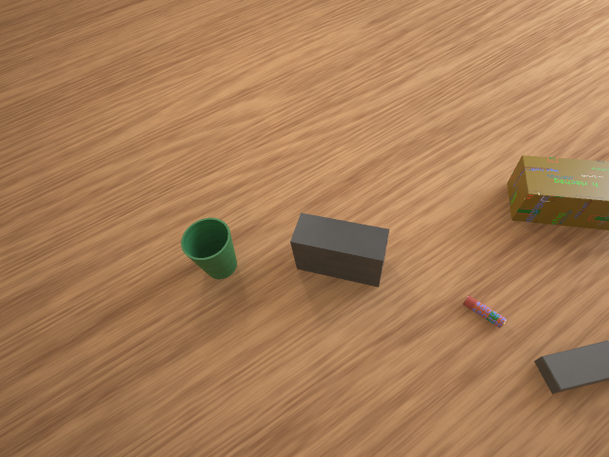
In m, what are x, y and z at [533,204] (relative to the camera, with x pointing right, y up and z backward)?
(0.316, 0.034, -0.508)

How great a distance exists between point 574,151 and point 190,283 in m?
0.649

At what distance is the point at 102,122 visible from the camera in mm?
776

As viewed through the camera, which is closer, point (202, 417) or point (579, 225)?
point (202, 417)

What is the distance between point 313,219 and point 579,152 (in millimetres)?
468

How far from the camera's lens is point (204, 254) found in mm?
540

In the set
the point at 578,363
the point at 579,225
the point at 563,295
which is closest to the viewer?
the point at 578,363

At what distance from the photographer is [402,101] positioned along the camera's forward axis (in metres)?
0.720

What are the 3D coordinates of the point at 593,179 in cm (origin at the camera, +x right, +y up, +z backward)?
(39.0, 6.6, -49.7)

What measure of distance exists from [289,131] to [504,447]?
574 mm

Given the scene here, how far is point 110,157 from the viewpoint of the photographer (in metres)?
0.711

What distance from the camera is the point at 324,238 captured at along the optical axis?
1.544 ft

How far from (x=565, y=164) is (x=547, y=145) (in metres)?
0.124

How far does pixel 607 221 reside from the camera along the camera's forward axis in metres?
0.506

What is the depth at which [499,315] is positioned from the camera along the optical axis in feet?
1.495

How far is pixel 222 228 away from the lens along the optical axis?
1.685 feet

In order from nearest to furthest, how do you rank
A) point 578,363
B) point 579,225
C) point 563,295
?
1. point 578,363
2. point 563,295
3. point 579,225

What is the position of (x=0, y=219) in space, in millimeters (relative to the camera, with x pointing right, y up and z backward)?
(-536, 16, -648)

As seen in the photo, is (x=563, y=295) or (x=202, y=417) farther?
(x=563, y=295)

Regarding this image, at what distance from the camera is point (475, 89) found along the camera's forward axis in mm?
717

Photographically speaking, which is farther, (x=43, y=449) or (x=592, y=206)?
(x=592, y=206)

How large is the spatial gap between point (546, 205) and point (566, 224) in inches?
2.20

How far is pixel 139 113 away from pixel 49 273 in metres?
0.379
